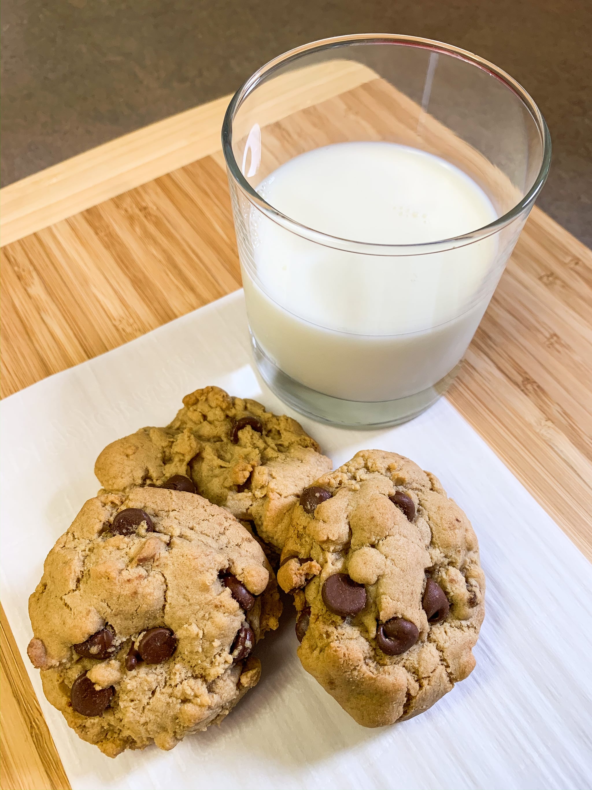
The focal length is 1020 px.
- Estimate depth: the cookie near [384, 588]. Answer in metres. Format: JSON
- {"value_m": 0.257}
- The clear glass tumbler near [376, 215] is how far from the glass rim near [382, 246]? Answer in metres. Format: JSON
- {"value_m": 0.040}
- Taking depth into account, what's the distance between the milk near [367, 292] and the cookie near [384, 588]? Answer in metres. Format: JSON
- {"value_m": 0.077}
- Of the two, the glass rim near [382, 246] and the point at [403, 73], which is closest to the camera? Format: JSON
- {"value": "glass rim near [382, 246]"}
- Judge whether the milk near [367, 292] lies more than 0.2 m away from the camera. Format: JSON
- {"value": true}
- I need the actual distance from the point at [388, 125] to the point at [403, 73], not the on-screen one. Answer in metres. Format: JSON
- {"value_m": 0.018}
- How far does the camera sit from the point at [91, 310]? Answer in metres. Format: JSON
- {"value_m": 0.357}
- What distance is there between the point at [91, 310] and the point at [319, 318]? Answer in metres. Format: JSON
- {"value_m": 0.113}
